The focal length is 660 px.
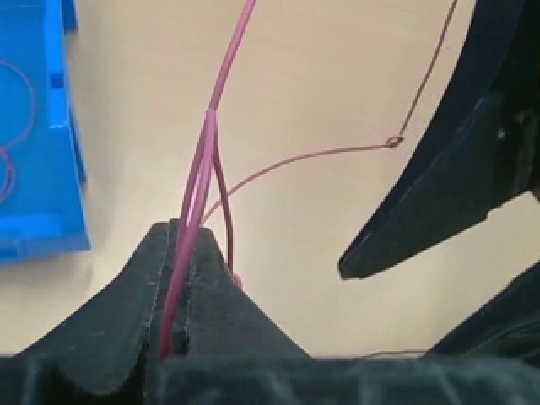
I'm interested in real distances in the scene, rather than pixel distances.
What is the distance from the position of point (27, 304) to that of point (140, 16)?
0.247m

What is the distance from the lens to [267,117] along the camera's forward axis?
493mm

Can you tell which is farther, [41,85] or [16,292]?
[41,85]

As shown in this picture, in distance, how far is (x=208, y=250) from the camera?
0.407ft

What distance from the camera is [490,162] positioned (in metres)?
0.226

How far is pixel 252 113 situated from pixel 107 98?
109 mm

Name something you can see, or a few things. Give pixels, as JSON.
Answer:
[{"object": "thin pink-red cable", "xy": [240, 27]}]

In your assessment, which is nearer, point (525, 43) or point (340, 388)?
point (340, 388)

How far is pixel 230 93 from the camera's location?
0.498m

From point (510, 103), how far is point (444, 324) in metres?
0.260

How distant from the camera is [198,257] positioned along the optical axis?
119 mm

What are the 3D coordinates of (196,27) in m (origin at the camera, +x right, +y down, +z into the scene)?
(-0.059, -0.141, 0.521)

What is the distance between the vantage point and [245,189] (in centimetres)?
46.4

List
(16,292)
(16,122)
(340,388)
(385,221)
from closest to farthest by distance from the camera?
1. (340,388)
2. (385,221)
3. (16,292)
4. (16,122)

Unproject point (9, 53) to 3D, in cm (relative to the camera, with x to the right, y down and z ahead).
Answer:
(-19.8, -11.4, 48.0)

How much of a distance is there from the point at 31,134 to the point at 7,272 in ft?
0.335

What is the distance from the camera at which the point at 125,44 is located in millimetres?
504

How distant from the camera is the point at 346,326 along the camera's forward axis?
0.431 meters
